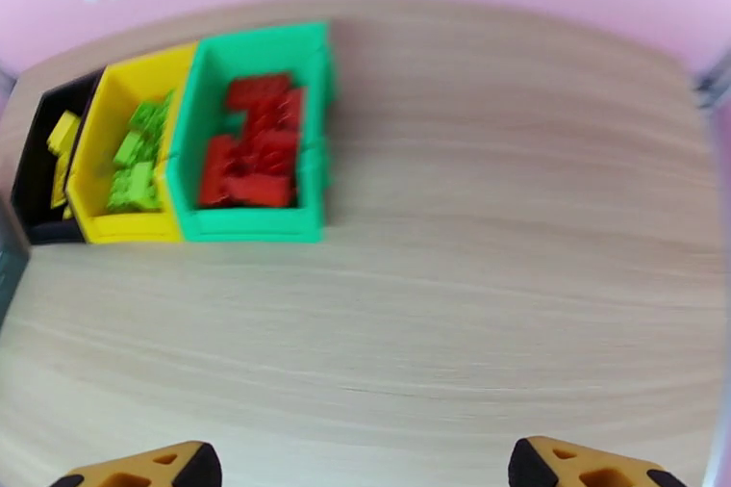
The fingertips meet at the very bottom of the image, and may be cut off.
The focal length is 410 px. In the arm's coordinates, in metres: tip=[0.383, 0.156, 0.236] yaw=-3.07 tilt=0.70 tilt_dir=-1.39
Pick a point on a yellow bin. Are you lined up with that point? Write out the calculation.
Yellow bin: at (147, 77)
Spot straight below the gripper: (390, 389)
Error right in the image ≈ -0.235 m
Error up in the image ≈ 0.293 m
Image right, in the arm's axes = (cos(yaw), sin(yaw)) = (cos(-3.07), sin(-3.07)) = (-0.997, -0.072)
Image up, in the arm's axes = (-sin(yaw), cos(yaw)) = (0.072, -0.997)
Move = error right * image right + error up * image up = -0.235 * (-0.997, -0.072) + 0.293 * (0.072, -0.997) = (0.255, -0.275) m
Goal = tip + move = (0.383, 0.156) + (0.255, -0.275) = (0.638, -0.119) m
Length of the move = sqrt(0.255^2 + (-0.275)^2) = 0.375 m
Lined up (within 0.02 m)? 0.375 >= 0.02, so no
